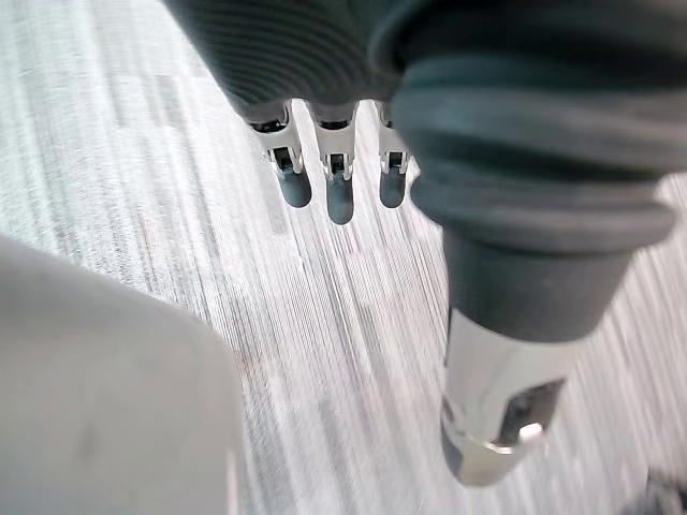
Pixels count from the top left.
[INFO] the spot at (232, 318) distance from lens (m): 0.550
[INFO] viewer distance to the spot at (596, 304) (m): 0.061
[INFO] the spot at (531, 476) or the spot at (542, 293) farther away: spot at (531, 476)
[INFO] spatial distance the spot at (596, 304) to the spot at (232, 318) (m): 0.555
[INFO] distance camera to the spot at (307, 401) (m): 0.582
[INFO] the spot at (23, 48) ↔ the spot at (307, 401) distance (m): 0.726
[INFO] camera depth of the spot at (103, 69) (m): 0.535
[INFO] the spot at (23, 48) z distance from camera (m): 0.484
